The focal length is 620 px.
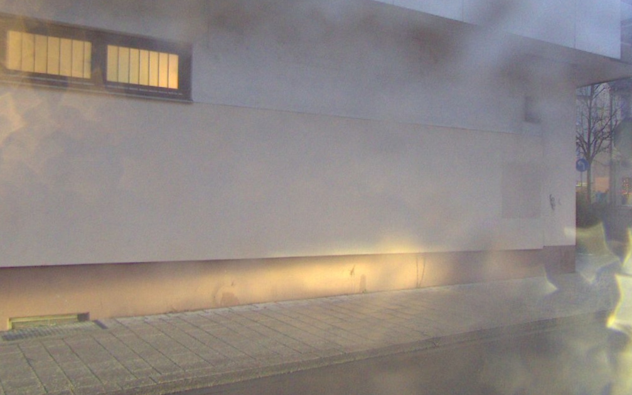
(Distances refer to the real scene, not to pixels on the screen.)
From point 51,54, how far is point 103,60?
0.55m

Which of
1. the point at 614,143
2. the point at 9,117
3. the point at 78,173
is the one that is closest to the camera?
the point at 9,117

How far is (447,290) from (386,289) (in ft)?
4.00

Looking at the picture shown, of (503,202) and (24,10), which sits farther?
(503,202)

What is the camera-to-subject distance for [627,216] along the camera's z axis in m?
14.4

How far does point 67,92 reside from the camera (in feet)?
21.5

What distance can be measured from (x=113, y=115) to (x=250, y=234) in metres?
2.20

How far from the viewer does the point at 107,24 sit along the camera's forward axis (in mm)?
6843

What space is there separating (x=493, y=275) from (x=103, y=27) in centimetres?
701

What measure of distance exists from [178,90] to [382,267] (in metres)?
3.85

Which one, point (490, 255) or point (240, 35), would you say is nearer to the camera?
point (240, 35)

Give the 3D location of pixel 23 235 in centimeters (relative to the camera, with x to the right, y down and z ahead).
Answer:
(-306, 39, 634)

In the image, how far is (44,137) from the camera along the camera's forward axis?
644cm

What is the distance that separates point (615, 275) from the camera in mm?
10473

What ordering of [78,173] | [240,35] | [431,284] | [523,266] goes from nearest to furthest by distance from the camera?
[78,173] → [240,35] → [431,284] → [523,266]

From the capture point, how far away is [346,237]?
871 centimetres

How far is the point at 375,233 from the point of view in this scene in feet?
29.5

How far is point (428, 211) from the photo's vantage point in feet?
31.4

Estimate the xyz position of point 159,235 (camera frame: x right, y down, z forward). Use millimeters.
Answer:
(-1839, 428, 7159)

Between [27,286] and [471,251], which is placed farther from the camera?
[471,251]

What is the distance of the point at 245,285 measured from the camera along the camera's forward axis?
7.80m

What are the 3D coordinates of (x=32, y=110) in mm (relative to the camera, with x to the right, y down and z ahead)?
(-2991, -873, 6373)

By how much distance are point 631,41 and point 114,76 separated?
916cm
